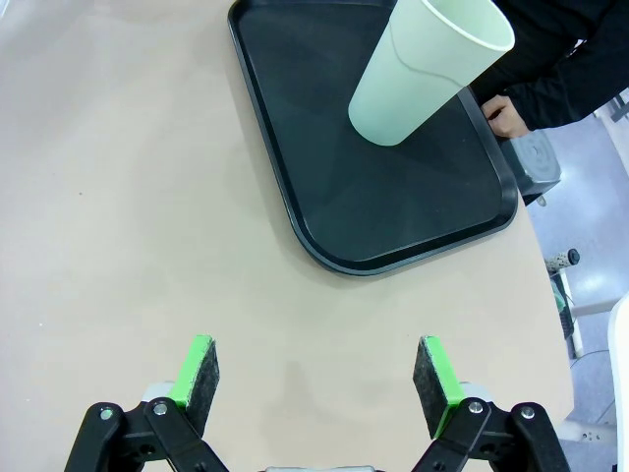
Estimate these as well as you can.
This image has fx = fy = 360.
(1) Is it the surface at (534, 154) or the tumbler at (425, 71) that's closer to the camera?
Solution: The tumbler at (425, 71).
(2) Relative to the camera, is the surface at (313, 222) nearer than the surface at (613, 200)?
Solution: Yes.
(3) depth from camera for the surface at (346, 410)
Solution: 265 mm.
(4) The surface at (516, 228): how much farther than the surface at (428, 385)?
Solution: 248 mm.
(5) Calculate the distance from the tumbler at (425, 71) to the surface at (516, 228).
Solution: 228 mm.
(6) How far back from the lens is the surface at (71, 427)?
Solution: 204 mm.
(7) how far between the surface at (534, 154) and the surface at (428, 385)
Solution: 1240 mm.
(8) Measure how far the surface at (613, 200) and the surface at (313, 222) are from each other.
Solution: 2652 mm.
